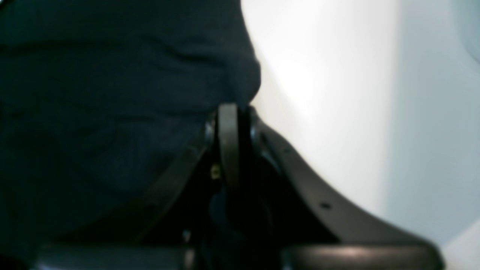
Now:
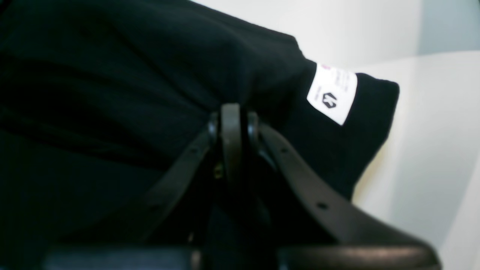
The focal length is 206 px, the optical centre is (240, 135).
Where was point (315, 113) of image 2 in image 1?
out of view
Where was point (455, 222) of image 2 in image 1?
out of view
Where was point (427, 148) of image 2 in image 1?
out of view
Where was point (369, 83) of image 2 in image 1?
out of view
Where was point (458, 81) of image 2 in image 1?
out of view
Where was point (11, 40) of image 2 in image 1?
out of view
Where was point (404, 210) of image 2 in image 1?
out of view
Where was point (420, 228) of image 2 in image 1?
out of view
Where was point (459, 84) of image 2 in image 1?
out of view
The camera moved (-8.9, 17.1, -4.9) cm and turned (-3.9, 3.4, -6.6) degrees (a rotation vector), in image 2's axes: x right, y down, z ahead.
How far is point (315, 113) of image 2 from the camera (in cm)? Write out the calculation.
In image 1: out of view, so can't triangulate
Depth by eye ≈ 14.3 cm
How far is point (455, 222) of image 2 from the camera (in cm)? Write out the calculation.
In image 1: out of view, so can't triangulate
Depth by eye ≈ 18.1 cm
